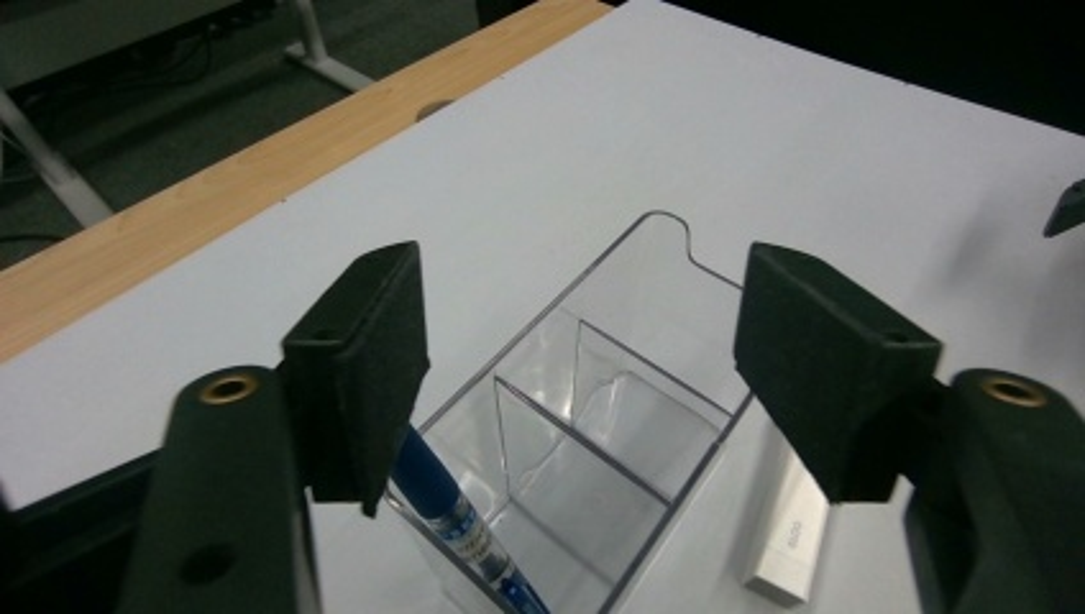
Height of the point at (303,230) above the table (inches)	0.0
